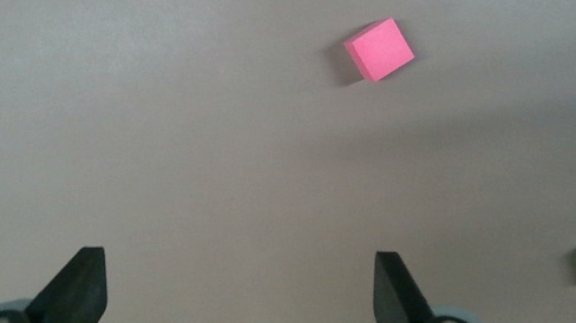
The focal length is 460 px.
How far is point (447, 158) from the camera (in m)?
0.651
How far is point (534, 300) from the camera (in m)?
0.679
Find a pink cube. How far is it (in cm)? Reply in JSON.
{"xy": [379, 51], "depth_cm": 57.2}
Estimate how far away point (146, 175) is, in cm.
65.2
